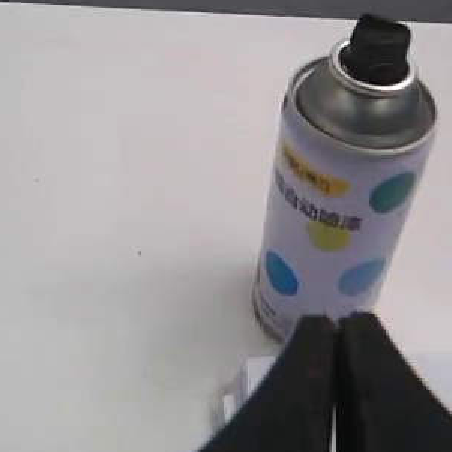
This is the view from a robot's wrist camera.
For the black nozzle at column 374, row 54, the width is 2.1 cm.
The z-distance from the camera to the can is 26.2 cm.
